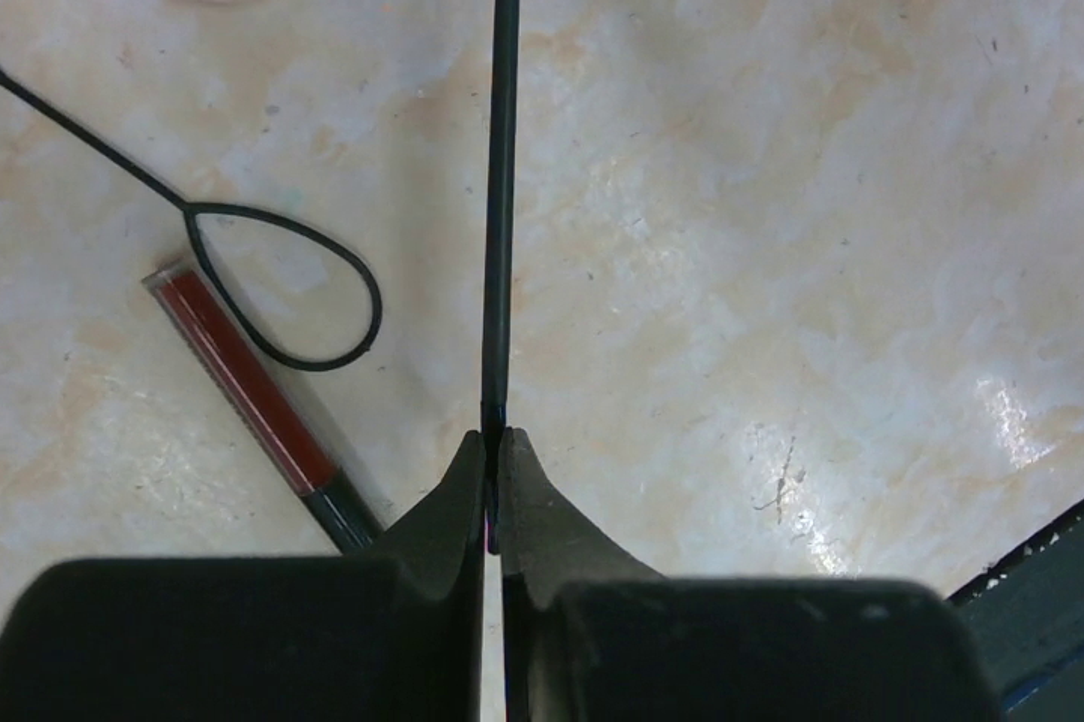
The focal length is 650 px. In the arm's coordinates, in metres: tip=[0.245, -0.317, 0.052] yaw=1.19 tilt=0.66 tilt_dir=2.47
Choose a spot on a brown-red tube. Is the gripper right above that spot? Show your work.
Brown-red tube: at (176, 285)
Spot straight below the gripper: (466, 398)
Gap right in the image ≈ -0.070 m
Gap up in the image ≈ 0.035 m
Image right, in the arm's axes = (cos(yaw), sin(yaw)) = (cos(1.19), sin(1.19)) = (0.372, 0.928)
Image up, in the arm's axes = (-sin(yaw), cos(yaw)) = (-0.928, 0.372)
Move = gap right × image right + gap up × image up = -0.070 × (0.372, 0.928) + 0.035 × (-0.928, 0.372) = (-0.059, -0.052) m
Goal = tip + move = (0.245, -0.317) + (-0.059, -0.052) = (0.186, -0.369) m
Length of the move = √((-0.059)² + (-0.052)²) = 0.079 m
Lined up (within 0.02 m)? 0.079 ≥ 0.02, so no
